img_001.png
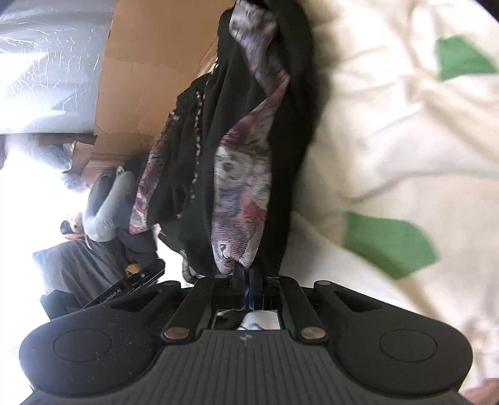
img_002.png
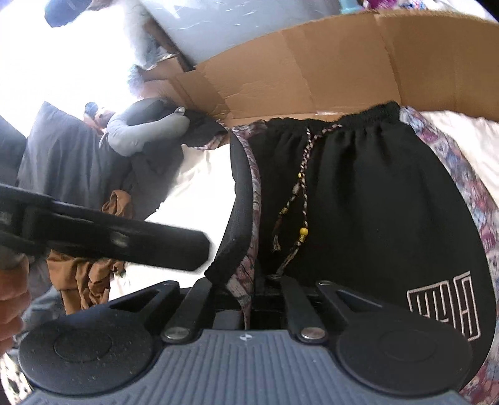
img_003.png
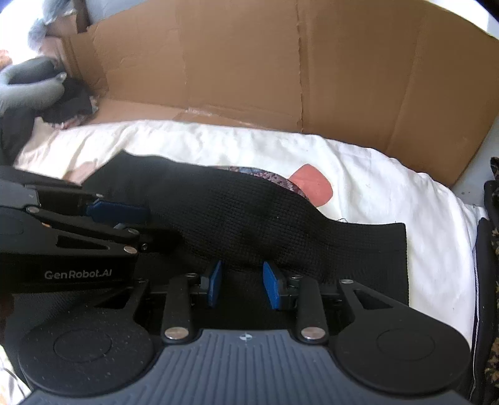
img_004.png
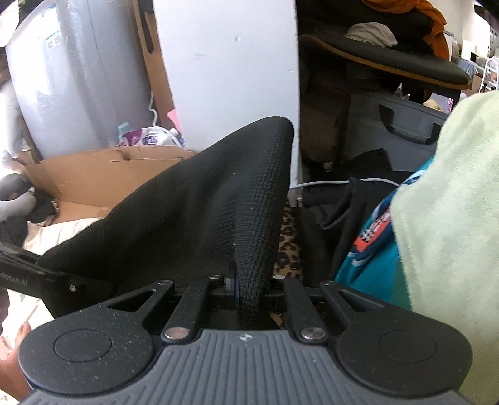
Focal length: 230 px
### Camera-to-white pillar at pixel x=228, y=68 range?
Around 35.8 centimeters

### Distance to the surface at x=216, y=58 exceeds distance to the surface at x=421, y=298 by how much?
Around 23.4 centimeters

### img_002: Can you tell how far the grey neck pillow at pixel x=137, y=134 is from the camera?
Around 57.8 centimeters

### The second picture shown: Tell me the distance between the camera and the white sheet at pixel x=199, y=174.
Around 55.6 centimeters

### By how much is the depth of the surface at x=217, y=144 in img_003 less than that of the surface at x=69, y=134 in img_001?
31.8 centimeters

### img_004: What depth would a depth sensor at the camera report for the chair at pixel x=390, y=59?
Around 35.1 centimeters

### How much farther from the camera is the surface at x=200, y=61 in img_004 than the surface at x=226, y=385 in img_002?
31.4 centimeters

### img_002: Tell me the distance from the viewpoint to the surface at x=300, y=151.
Around 38.9 centimeters

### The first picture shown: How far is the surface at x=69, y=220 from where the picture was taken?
Around 73.4 centimeters

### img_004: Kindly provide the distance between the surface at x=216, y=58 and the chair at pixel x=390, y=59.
Around 37.3 centimeters

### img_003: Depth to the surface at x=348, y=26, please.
Around 14.6 centimeters

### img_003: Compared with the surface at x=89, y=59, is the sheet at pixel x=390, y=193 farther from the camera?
No

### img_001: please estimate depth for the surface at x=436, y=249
Around 11.0 centimeters

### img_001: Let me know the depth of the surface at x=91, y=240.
Around 67.4 centimeters

